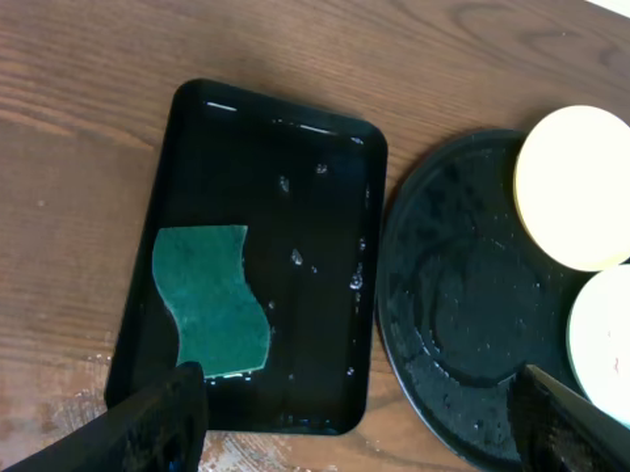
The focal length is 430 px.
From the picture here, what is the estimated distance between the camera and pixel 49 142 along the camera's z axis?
1.190 ft

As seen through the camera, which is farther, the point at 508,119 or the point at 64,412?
the point at 508,119

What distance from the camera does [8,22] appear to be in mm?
377

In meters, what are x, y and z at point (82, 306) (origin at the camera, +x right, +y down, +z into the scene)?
(-0.175, 0.053, 0.341)

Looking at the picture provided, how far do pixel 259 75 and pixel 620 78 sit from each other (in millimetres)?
505

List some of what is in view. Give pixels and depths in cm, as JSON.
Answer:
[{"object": "green sponge", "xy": [210, 300], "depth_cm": 35.6}, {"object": "tray", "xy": [462, 302], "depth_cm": 41.4}, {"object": "yellow plate", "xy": [587, 186], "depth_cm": 46.3}]

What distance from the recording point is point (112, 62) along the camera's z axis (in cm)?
39.0

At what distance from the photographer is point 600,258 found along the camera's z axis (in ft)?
1.458

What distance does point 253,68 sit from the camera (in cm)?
42.1

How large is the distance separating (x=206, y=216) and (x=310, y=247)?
0.093 metres

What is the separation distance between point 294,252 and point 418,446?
208mm

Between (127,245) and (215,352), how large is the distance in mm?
111

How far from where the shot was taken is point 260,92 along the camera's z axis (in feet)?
1.371

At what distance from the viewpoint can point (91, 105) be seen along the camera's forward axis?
37.7cm

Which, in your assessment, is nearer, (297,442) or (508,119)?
(297,442)

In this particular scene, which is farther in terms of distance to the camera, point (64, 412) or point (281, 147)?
point (281, 147)

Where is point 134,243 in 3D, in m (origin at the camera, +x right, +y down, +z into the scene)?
(-0.145, 0.006, 0.361)

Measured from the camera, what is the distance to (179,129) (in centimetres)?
38.2
